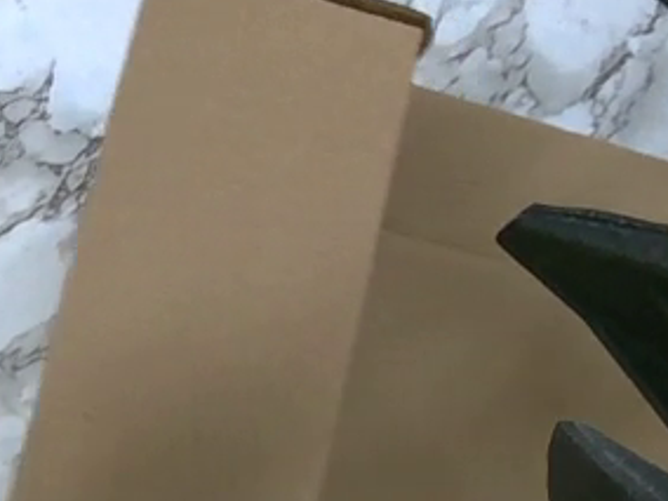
**Checking: how far is the point at pixel (226, 445) from my camera right now?**
20.3cm.

**Tell me which of the point at (217, 415) and the point at (57, 184) is more distant from the lens.**
The point at (57, 184).

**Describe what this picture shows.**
A close view of plain brown cardboard, apparently an open box, on a white and grey marble-patterned surface, with dark gripper tips at the right edge.

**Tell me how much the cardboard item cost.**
Can't tell its cost from the photo.

**How far back from the lens is the point at (464, 288)?**
40.9cm.

**How far from the camera would you say the point at (539, 114) is?**
42.7cm.

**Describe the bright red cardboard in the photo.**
The cardboard is plain brown, not red.

